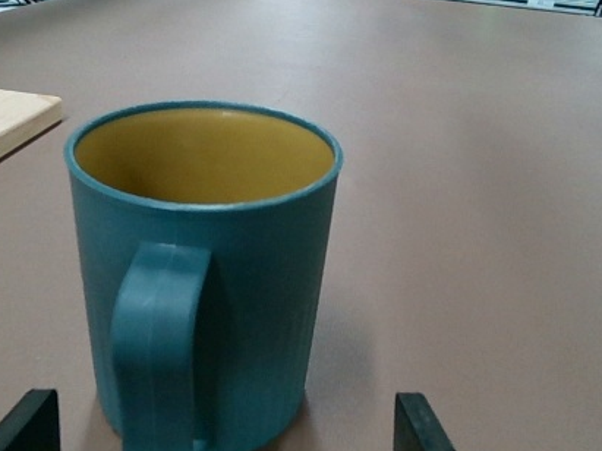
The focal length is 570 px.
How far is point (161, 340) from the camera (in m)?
0.121
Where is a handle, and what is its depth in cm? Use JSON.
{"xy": [161, 290], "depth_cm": 12.5}
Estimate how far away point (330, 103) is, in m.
0.534
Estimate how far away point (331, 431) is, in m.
0.194
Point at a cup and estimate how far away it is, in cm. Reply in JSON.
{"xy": [151, 204], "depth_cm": 13.6}
